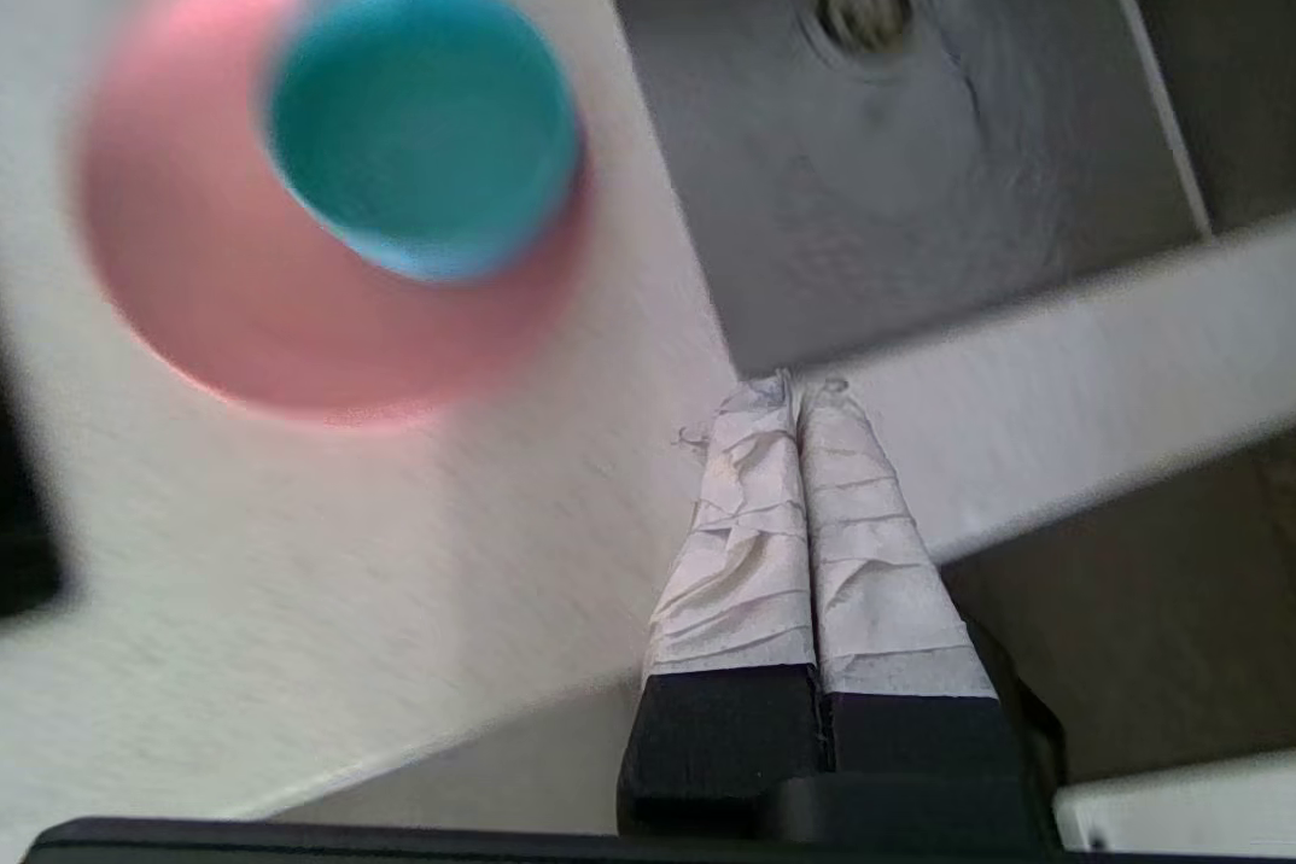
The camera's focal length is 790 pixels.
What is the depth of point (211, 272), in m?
0.332
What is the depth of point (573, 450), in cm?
36.7
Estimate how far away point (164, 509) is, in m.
0.330
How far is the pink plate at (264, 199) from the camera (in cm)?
31.4
